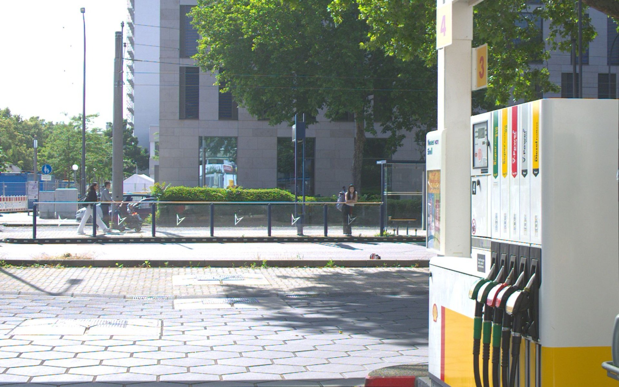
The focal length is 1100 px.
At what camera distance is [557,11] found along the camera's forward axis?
29.8 metres

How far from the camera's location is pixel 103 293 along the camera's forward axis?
16271mm

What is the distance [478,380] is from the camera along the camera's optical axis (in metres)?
6.62

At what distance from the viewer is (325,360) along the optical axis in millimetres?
10007

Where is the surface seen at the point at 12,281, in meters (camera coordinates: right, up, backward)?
(-4.64, -1.44, -17.37)

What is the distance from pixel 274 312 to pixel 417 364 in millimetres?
4567

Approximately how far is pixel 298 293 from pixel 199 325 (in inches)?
159

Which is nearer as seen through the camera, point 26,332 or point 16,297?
point 26,332

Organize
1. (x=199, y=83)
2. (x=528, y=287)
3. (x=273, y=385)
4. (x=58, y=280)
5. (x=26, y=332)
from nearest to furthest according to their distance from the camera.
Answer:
(x=528, y=287) → (x=273, y=385) → (x=26, y=332) → (x=58, y=280) → (x=199, y=83)

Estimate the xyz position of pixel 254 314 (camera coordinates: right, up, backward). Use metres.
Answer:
(-0.67, -1.56, -13.96)

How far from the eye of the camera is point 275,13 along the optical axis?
5334cm

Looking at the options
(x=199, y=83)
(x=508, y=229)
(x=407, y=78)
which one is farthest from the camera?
(x=199, y=83)

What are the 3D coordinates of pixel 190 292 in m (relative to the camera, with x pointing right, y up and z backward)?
(-1.78, -1.56, -16.76)

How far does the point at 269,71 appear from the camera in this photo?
5850 cm

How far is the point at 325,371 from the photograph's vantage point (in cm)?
941

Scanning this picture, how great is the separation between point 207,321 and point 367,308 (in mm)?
2527

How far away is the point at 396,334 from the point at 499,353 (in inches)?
233

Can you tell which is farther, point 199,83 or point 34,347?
point 199,83

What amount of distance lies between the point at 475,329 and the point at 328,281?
1168cm

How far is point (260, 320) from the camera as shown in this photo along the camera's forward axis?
1331 cm

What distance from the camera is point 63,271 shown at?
19126 mm

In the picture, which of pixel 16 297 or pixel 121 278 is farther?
pixel 121 278

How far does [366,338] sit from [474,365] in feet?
16.3
